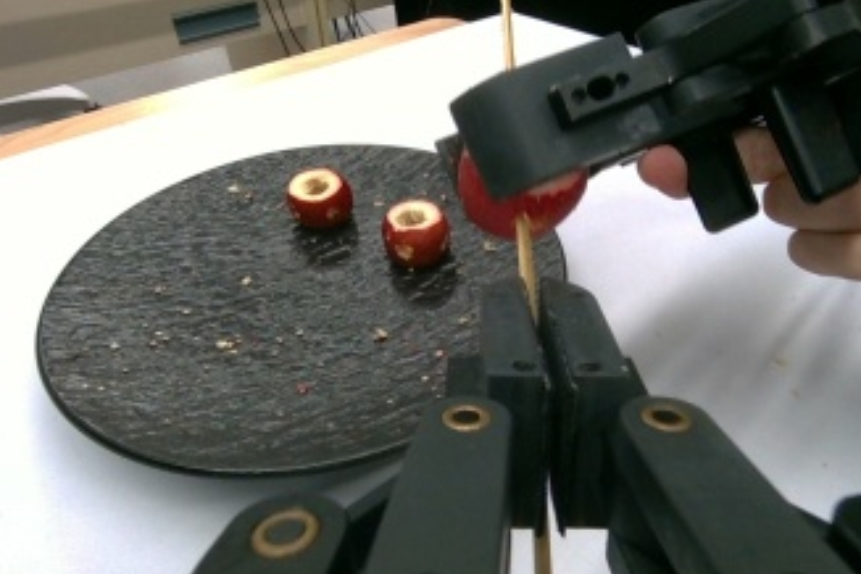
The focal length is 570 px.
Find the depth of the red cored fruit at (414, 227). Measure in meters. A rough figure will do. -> 0.25
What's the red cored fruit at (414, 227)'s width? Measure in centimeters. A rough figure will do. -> 3
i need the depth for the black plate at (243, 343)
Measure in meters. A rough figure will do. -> 0.22
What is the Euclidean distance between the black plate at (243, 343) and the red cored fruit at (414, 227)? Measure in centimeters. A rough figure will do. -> 9
